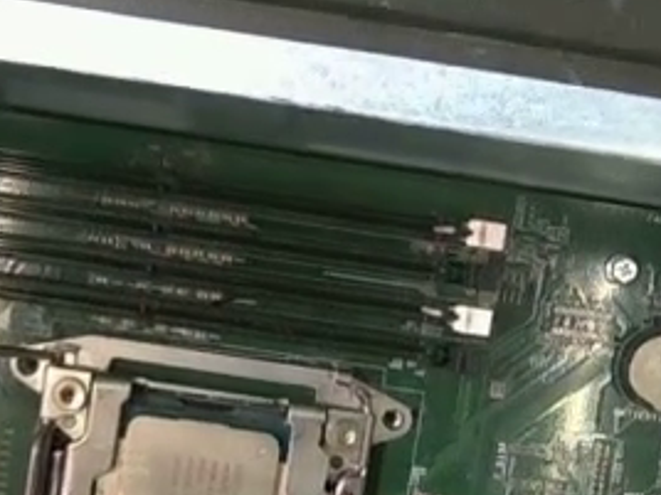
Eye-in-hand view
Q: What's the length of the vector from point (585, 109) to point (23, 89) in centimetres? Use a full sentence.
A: Point (585, 109) and point (23, 89) sit about 17.2 cm from each other.
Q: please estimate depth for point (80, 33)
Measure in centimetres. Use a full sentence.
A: Looking through the camera, point (80, 33) is about 9.9 cm away.
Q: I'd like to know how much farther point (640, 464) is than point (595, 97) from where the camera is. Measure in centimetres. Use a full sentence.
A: With point (595, 97) set to zero depth, point (640, 464) sits at 15.7 cm.
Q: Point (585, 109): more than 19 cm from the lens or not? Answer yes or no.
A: No.
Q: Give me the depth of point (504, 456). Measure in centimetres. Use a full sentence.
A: The image puts point (504, 456) at a depth of 25.7 cm.
